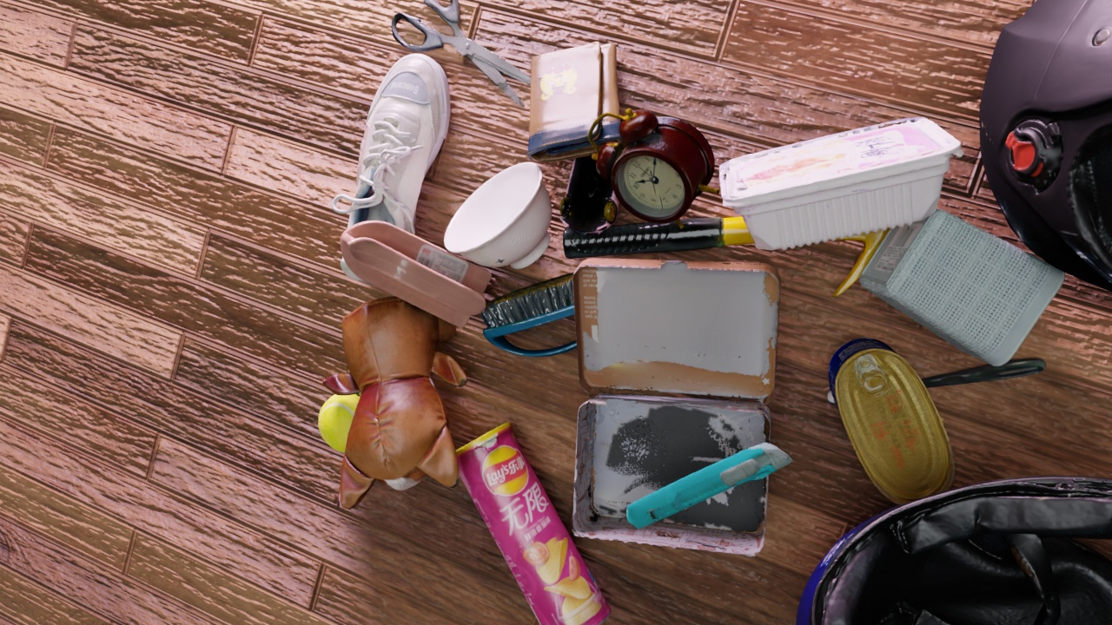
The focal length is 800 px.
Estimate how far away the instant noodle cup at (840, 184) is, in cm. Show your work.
Edges: (722, 203), (963, 151)
True span across the line of sight ≈ 20.0 cm
Span in pixels = √((963 − 722)² + (203 − 151)²) = 247 px
Distance = focal length × true span ÷ span in pixels = 800 × 20.0 ÷ 247 = 64.8 cm
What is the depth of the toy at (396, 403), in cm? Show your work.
Edges: (400, 299), (401, 489)
True span across the line of sight ≈ 18.6 cm
Span in pixels = √((401 − 400)² + (489 − 299)²) = 190 px
Distance = focal length × true span ÷ span in pixels = 800 × 18.6 ÷ 190 = 78.3 cm
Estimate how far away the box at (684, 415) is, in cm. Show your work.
Edges: (676, 261), (676, 548)
True span across the line of sight ≈ 26.1 cm
Span in pixels = 548 − 261 = 287 px
Distance = focal length × true span ÷ span in pixels = 800 × 26.1 ÷ 287 = 72.8 cm
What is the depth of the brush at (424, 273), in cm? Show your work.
Edges: (340, 237), (485, 305)
True span across the line of sight ≈ 15.2 cm
Span in pixels = √((485 − 340)² + (305 − 237)²) = 160 px
Distance = focal length × true span ÷ span in pixels = 800 × 15.2 ÷ 160 = 76.0 cm
